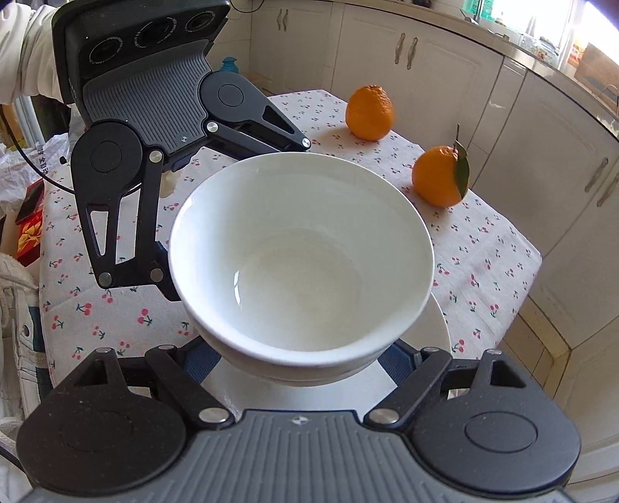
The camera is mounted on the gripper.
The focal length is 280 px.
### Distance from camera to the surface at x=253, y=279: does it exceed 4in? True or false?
True

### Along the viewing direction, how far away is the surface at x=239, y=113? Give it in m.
Approx. 0.159m

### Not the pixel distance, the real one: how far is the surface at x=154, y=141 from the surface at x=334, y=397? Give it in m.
Approx. 0.203m

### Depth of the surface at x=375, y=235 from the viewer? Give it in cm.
Approx. 13.3cm

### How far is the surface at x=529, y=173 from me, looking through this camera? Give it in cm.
Approx. 68.0cm

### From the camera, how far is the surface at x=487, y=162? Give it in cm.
Approx. 80.7cm

